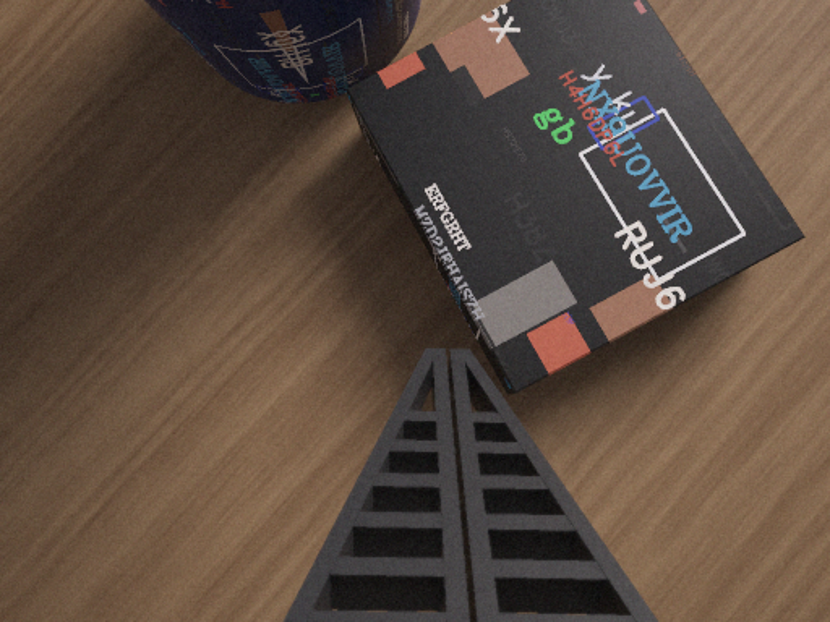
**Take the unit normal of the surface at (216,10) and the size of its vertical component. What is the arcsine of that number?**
About 3°

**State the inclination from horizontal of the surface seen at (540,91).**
About 0°

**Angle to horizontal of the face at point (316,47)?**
About 85°

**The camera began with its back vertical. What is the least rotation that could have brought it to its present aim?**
About 81°

